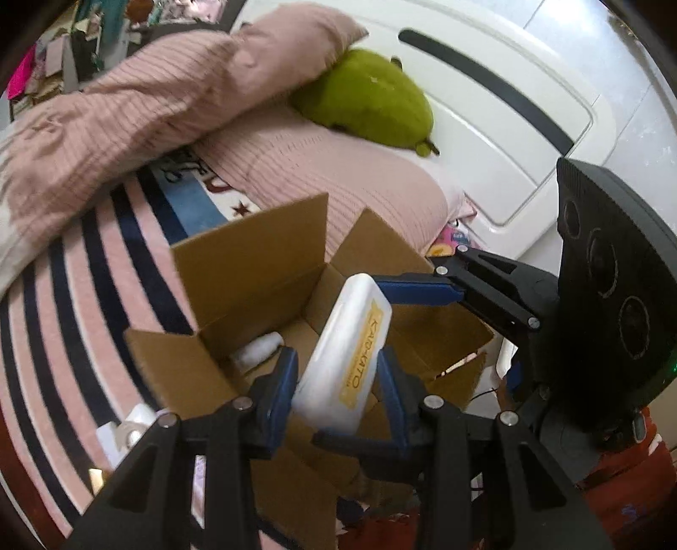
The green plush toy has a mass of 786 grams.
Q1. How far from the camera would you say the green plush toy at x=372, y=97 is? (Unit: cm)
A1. Roughly 42.0 cm.

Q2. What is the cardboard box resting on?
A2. It is resting on a bed with a striped cover.

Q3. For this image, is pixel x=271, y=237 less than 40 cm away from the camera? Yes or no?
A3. Yes.

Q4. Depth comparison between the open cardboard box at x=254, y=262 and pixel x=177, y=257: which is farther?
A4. The open cardboard box at x=254, y=262.

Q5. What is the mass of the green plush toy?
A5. The green plush toy has a mass of 786 grams.

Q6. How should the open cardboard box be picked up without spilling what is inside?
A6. Support it from underneath with both hands and keep it level.

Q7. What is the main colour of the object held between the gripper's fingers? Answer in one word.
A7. White

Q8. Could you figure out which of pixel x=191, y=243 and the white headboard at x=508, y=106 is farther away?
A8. The white headboard at x=508, y=106.

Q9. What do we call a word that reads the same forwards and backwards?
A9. A word that reads the same both ways is called a palindrome.

